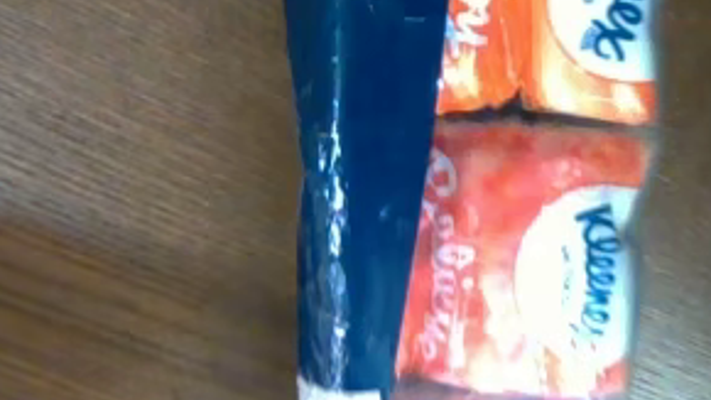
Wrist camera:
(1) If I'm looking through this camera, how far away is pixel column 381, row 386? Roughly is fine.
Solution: About 0.15 meters
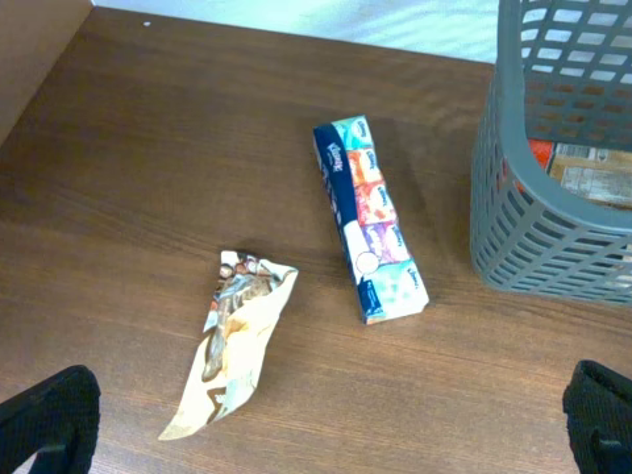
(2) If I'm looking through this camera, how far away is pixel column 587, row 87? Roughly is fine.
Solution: About 0.48 meters
